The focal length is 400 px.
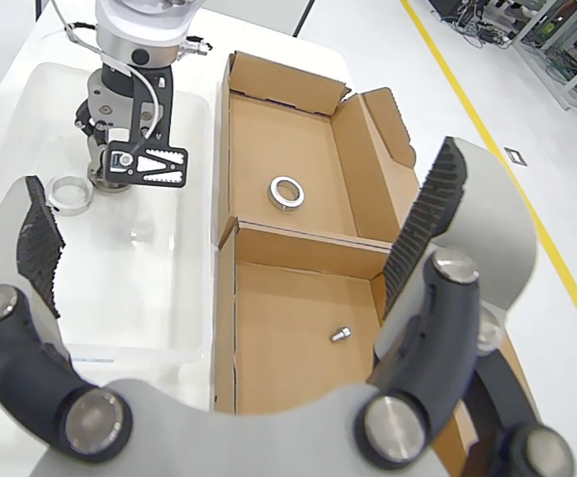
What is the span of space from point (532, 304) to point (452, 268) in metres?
2.014

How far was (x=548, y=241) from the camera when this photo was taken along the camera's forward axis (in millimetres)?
2113

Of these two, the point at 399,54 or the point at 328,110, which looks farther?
the point at 399,54

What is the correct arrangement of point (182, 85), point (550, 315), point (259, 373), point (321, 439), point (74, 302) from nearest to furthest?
point (321, 439)
point (74, 302)
point (259, 373)
point (182, 85)
point (550, 315)

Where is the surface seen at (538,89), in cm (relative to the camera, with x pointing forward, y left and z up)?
(326.5, -208.7, 121.9)

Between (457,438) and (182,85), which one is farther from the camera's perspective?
(182,85)

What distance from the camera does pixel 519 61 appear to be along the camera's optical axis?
11.421 ft

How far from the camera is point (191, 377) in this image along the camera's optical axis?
39.6 centimetres

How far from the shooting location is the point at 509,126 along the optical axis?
2.657 meters

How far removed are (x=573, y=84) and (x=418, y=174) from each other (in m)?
2.522

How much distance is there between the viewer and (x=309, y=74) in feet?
2.076

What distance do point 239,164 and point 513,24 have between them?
4.599 metres

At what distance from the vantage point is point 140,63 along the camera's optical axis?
30.5 centimetres

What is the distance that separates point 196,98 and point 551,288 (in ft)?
6.345

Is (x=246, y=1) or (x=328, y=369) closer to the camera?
(x=328, y=369)

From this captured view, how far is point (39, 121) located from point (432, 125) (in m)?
2.206

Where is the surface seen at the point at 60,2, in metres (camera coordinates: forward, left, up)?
(0.570, 0.388, 0.388)

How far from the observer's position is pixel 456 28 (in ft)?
10.964

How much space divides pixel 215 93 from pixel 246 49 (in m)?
0.164

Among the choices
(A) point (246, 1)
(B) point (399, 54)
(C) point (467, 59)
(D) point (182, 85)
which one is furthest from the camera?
(C) point (467, 59)

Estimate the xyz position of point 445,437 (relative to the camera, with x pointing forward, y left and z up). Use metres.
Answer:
(0.416, -0.142, -0.181)

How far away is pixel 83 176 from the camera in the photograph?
44.0 centimetres

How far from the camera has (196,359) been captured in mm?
404
